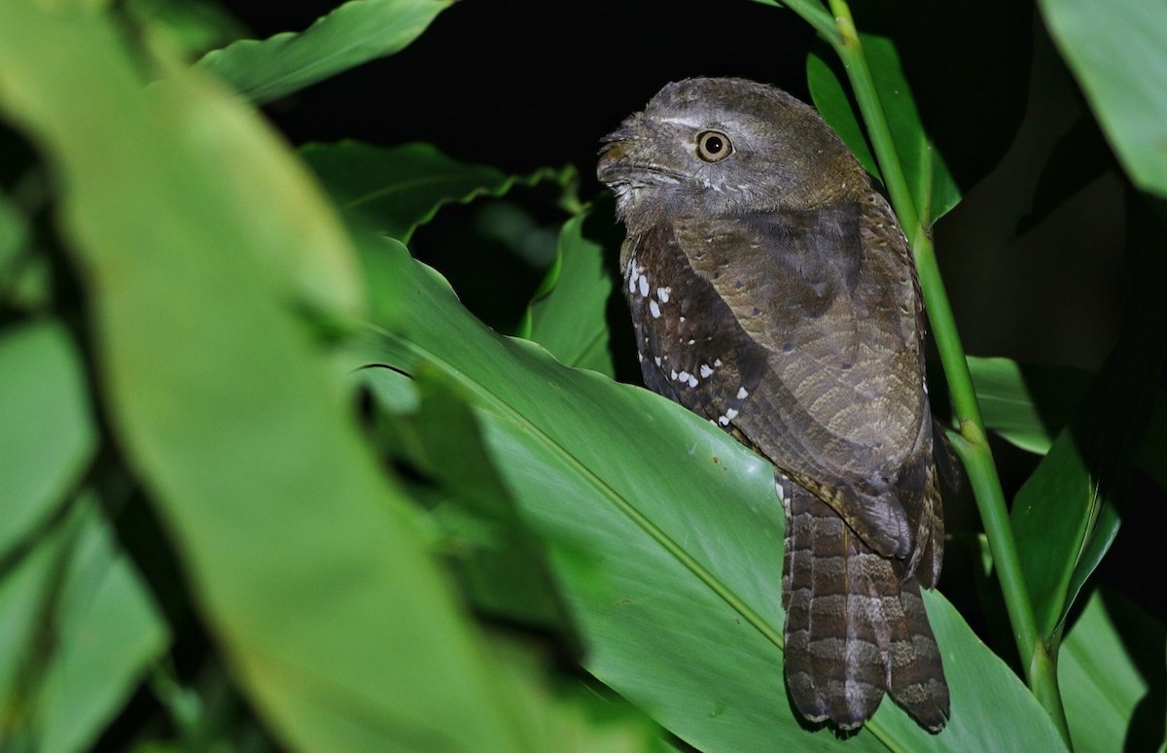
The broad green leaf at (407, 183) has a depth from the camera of eighty-one centimetres.
